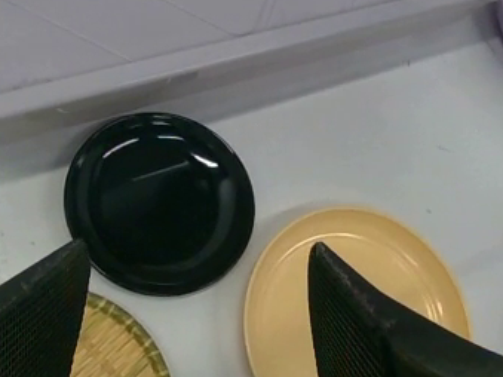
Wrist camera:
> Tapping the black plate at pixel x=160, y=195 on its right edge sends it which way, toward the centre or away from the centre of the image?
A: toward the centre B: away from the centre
B
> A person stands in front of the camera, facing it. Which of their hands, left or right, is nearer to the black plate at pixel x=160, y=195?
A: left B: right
B
